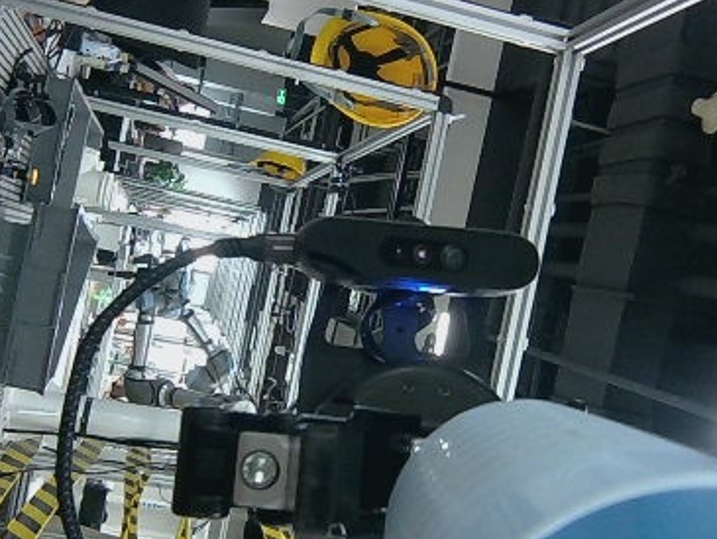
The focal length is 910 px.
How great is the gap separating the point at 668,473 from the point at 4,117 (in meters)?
1.96

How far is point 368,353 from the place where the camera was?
0.32 meters

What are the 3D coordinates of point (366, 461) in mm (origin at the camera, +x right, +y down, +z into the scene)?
(2, 50, 238)

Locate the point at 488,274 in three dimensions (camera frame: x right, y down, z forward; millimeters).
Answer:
(46, 2, 325)

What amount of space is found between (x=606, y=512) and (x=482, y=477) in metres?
0.05

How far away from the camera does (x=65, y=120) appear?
2.20 meters

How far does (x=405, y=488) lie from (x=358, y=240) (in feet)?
0.51

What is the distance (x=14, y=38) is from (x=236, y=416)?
1.90m

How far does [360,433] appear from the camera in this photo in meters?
0.24

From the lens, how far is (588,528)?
189 millimetres

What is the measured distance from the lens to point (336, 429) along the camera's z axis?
0.24 meters

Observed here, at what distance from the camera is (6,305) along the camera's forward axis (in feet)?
6.30

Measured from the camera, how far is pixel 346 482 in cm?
23.3

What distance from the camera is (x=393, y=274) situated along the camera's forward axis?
31.8 centimetres

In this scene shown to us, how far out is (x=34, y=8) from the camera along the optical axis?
177.2cm

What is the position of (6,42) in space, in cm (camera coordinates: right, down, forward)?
(-71.7, -46.2, 185.2)
